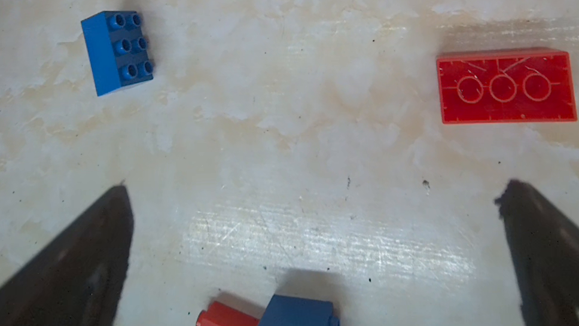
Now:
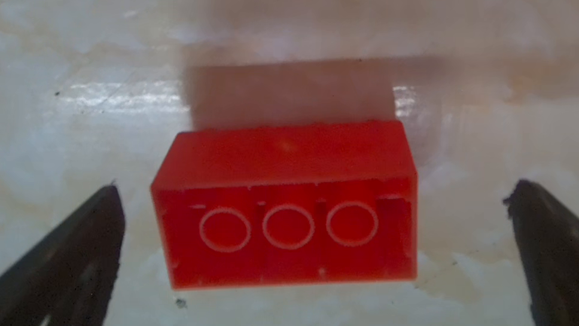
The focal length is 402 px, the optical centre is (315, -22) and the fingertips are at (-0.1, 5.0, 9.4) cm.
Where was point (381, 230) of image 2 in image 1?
[553, 91]
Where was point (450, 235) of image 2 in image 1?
out of view
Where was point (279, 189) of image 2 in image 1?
[498, 63]
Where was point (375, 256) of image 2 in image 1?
[552, 107]
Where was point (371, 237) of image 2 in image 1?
[548, 96]
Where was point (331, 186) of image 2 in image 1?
[524, 62]
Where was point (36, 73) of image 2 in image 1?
[365, 30]
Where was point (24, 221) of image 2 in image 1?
[344, 117]
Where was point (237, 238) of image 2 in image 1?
[476, 94]
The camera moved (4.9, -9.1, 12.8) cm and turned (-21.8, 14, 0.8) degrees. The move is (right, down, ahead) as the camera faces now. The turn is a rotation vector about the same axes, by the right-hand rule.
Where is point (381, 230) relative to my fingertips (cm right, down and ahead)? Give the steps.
In image 1: (553, 91)
Lens distortion: small
Without the rotation = (553, 91) rotated by (21.8, -14, -0.8) degrees = (430, -71)
Parallax in y = -71 - 230 = -301 px
Pixels from centre = -71 - (-22) = -49 px
Depth = (focal length × move down - pixels from centre × move ahead) / parallax = (402 × (-9.1) - (-49) × 12.8) / (-301) = (-3658.2 - (-627.2)) / (-301) = -3031 / (-301) = 10.1 cm
Right of the camera ≈ 1.7 cm
Down from the camera ≈ 5.9 cm
Offset = (right, down, depth) - fingertips = (1.7, 5.9, 10.1) - (-0.1, 5.0, 9.4) = (1.8, 0.9, 0.7) cm
Between the fingers? maybe
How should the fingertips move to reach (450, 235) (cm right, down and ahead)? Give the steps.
In image 1: out of view, so can't triangulate
Estimated depth ≈ 13.0 cm
Right of the camera ≈ 4.3 cm
Down from the camera ≈ 7.8 cm
Offset = (right, down, depth) - fingertips = (4.3, 7.8, 13.0) - (-0.1, 5.0, 9.4) = (4.4, 2.8, 3.6) cm
Between the fingers? no
